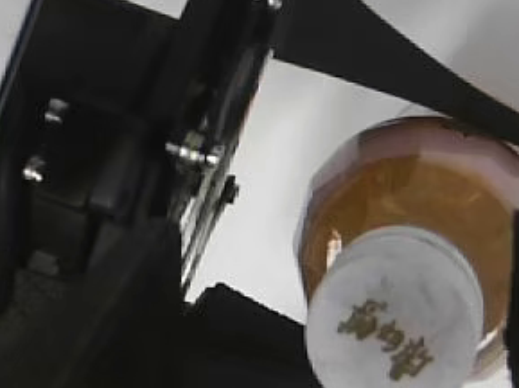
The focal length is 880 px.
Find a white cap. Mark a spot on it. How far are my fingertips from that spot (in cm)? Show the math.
Where the fingertips would meet: at (347, 280), depth ≈ 12.1 cm
White cap: at (394, 331), depth ≈ 14.9 cm
Ahead = object depth - fingertip depth = 14.9 - 12.1 = 2.8 cm
Right of the fingertips ≈ 0.8 cm
Down from the fingertips ≈ 1.4 cm
Straight-line distance = sqrt(ahead^2 + right^2 + down^2) = sqrt(2.8^2 + 0.8^2 + 1.4^2) = 3.2 cm
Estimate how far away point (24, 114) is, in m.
0.179
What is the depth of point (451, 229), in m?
0.187
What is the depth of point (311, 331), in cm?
15.2
